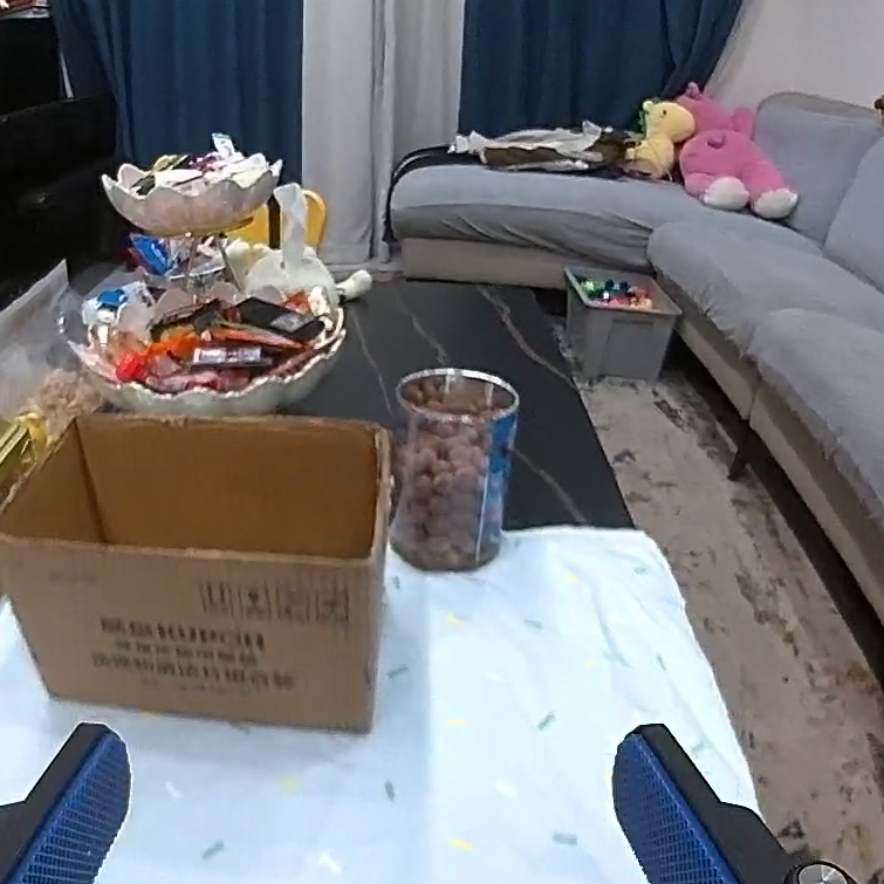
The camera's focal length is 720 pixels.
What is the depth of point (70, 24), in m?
2.167
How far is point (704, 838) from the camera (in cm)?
8.3
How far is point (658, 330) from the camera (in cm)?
174.5
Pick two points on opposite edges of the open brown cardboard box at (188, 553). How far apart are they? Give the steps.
Actual span ≈ 20.7 cm
Edges: (177, 714), (199, 418)
Span in the image = √((199 - 177)² + (714 - 418)²) = 297 px
